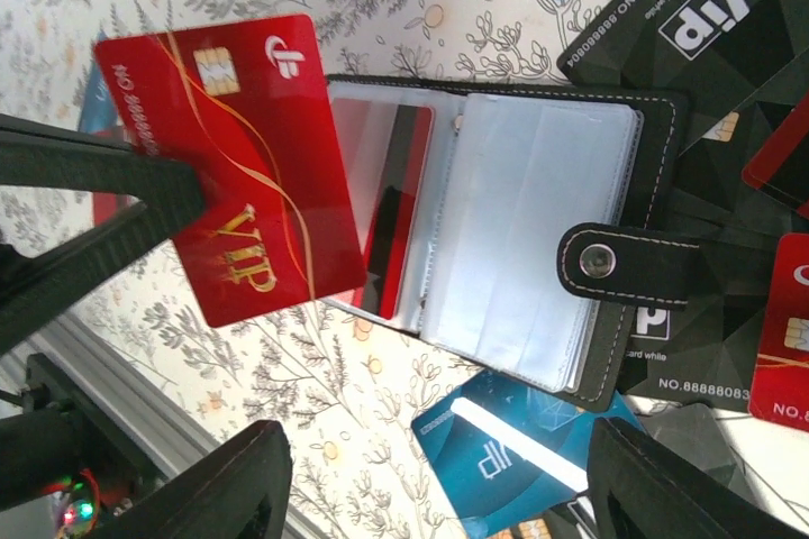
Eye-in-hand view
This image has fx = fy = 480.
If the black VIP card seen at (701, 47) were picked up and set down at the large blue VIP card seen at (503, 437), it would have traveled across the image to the left.
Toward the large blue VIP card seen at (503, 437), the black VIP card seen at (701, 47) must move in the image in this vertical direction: down.
